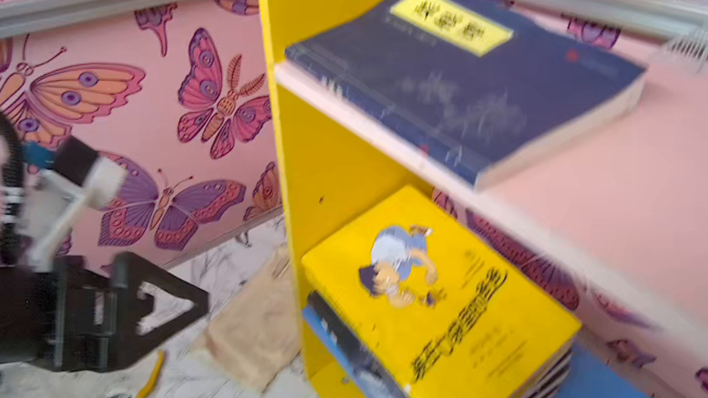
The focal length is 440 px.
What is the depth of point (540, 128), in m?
0.21
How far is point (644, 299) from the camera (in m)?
0.15
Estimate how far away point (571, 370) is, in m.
0.41
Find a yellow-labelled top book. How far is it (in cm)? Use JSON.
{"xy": [462, 328], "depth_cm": 36.4}
